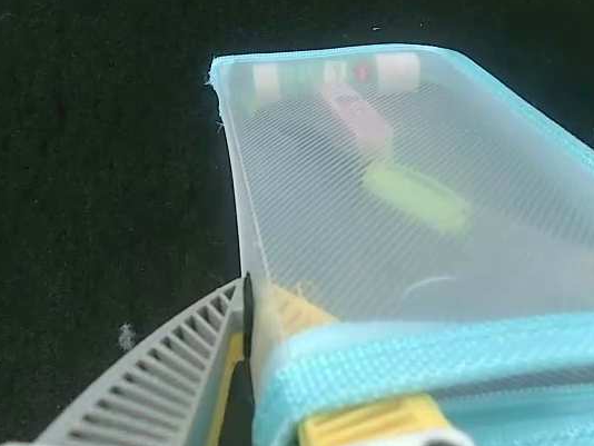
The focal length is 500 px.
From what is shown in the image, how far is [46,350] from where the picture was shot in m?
0.245

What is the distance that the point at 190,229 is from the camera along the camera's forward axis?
259 mm

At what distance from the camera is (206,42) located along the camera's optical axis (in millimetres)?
284

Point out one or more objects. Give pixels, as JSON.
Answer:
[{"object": "blue mesh pouch", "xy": [436, 159]}, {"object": "translucent plastic mesh pouch", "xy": [458, 215]}]

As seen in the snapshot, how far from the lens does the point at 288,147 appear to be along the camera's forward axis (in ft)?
0.768

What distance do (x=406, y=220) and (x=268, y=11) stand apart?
16.1 centimetres

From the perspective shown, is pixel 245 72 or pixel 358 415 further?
pixel 245 72

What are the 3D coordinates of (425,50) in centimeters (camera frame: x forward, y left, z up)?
(29.0, -7.4, 9.9)

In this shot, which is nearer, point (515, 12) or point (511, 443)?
point (511, 443)

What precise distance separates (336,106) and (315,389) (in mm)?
190

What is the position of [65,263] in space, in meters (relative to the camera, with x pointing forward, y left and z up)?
(0.254, 0.116, -0.020)

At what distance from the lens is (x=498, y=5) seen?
0.970 ft

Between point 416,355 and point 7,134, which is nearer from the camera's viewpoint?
point 416,355

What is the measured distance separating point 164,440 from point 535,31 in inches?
11.86

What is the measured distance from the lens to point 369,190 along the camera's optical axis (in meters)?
0.215

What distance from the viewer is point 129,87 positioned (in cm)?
27.6

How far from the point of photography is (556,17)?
294 mm

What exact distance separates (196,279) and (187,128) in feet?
0.268
